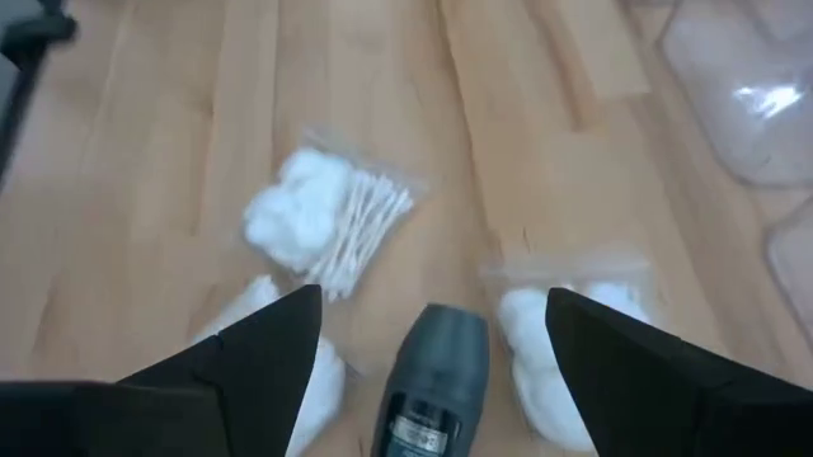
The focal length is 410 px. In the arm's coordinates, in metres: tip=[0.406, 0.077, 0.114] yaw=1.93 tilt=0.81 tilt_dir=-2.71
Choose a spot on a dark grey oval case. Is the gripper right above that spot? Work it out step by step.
Dark grey oval case: pixel (437, 380)
Spot straight below the gripper: (441, 353)
Gap right in the picture ~ -0.002 m
Gap up in the picture ~ -0.011 m
Picture right, in the arm's axes = (cos(yaw), sin(yaw)) = (cos(1.93), sin(1.93)) = (-0.352, 0.936)
Picture up, in the arm's axes = (-sin(yaw), cos(yaw)) = (-0.936, -0.352)
Move = gap right * picture right + gap up * picture up = -0.002 * (-0.352, 0.936) + (-0.011) * (-0.936, -0.352) = (0.011, 0.002) m
Goal = tip + move = (0.406, 0.077) + (0.011, 0.002) = (0.417, 0.079) m
Length of the move = sqrt(0.011**2 + 0.002**2) = 0.011 m
Lined up (within 0.02 m)? 0.011 < 0.02, so yes
